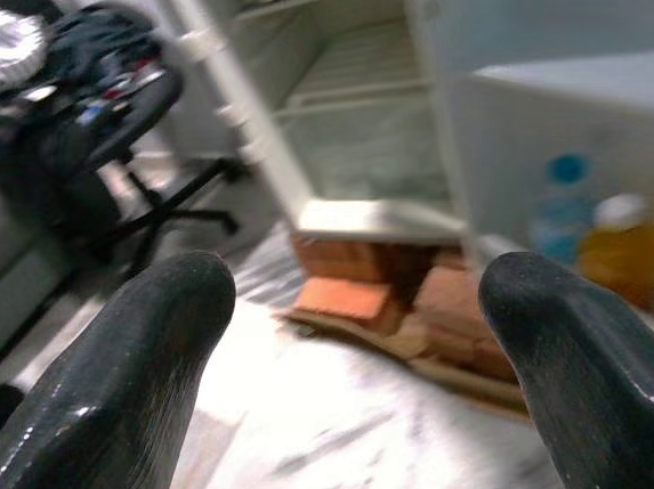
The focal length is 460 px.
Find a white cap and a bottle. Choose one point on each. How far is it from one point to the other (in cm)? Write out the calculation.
White cap: at (621, 212), depth ≈ 39.7 cm
Bottle: at (563, 212), depth ≈ 45.7 cm
Gap across the image ≈ 2.1 cm
Depth gap = 45.7 - 39.7 = 6.0 cm
Total distance = √(gap across the image² + depth gap²) = √(2.1² + 6.0²) = 6.4 cm
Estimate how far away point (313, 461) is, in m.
0.848
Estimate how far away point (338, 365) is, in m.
0.964
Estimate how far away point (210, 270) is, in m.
0.091
